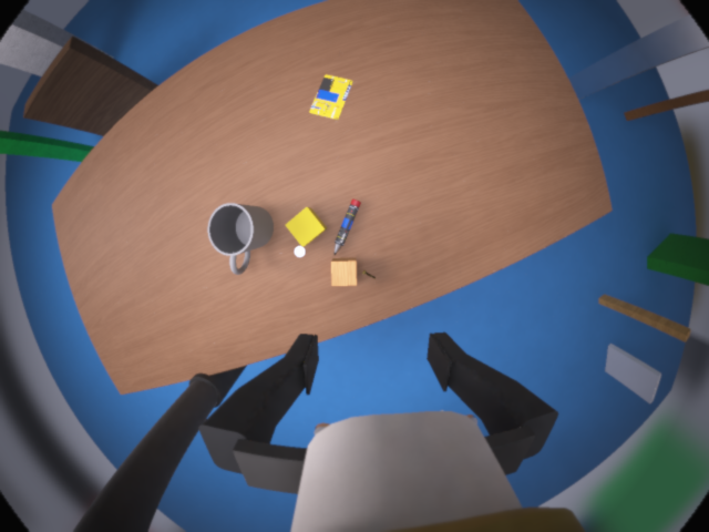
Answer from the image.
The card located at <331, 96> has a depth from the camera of 15.6 inches.
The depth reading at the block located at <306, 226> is 15.5 inches.
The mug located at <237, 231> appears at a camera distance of 17.1 inches.
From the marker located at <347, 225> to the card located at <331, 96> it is 9.3 inches.
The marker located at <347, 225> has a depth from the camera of 16.6 inches.
